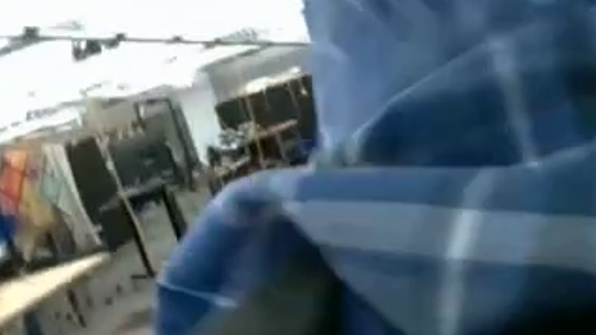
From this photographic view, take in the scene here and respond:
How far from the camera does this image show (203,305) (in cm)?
8.8

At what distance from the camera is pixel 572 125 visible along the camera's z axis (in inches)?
2.83

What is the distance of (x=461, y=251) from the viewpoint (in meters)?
0.066

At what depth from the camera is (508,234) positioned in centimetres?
6.5

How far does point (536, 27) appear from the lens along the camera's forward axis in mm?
75

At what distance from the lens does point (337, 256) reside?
74mm

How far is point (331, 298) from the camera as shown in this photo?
0.264 ft

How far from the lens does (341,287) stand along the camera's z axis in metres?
0.082

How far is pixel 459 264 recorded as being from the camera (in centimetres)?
6.7

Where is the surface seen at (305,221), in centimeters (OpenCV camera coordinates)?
(0.1, 0.7, 7.6)

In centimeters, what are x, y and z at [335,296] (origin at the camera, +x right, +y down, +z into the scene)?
(0.5, 1.7, 8.2)
